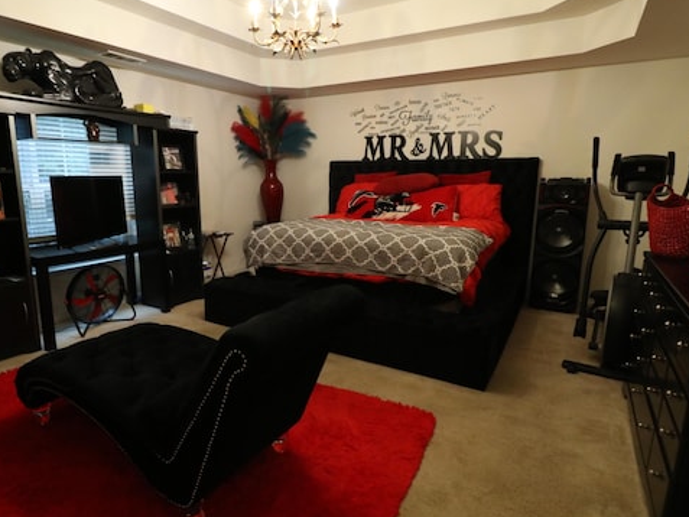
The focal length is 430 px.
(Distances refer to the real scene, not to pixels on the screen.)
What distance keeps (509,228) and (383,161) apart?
1.55 m

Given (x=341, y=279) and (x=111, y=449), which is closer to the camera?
(x=111, y=449)

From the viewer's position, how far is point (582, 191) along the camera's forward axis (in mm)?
3866

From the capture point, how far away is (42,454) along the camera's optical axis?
1827 mm

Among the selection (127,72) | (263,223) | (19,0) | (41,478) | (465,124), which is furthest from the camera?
(263,223)

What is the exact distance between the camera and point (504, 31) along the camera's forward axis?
3.98m

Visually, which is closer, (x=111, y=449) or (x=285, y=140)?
(x=111, y=449)

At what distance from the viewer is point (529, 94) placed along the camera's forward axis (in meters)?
4.35

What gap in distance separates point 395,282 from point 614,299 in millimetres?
1286

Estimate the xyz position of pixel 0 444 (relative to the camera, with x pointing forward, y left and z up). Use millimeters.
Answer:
(1876, 1608, -868)

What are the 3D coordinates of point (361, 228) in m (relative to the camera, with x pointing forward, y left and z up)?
(3.29, -0.12, 0.22)

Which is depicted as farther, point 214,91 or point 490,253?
point 214,91

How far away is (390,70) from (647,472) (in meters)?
3.90

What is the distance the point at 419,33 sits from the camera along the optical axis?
4077 mm

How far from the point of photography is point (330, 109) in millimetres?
5284

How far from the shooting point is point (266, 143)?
528 cm

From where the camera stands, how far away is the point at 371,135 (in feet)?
16.7

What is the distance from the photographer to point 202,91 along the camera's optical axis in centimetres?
461

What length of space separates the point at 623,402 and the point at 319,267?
2.01 meters

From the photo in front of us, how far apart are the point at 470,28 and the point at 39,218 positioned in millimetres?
4036

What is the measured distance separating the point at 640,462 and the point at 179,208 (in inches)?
152

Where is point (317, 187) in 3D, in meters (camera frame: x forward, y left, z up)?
(5.48, 0.36, 0.90)

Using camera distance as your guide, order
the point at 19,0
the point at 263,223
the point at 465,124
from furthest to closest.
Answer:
the point at 263,223
the point at 465,124
the point at 19,0
